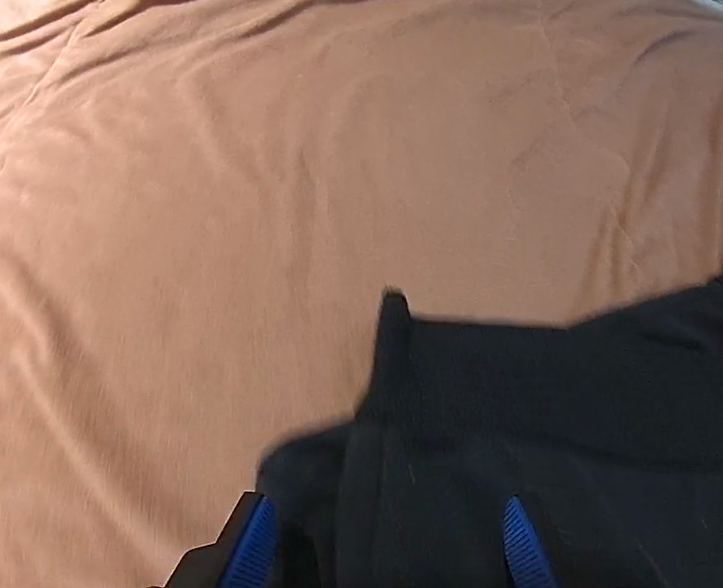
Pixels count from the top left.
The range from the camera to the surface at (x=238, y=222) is 22.3 centimeters.
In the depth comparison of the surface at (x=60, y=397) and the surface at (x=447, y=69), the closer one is the surface at (x=60, y=397).
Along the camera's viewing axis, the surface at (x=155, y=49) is 31.3 centimeters out.
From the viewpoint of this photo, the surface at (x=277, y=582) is 12.4 centimeters away.
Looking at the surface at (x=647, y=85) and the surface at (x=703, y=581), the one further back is the surface at (x=647, y=85).
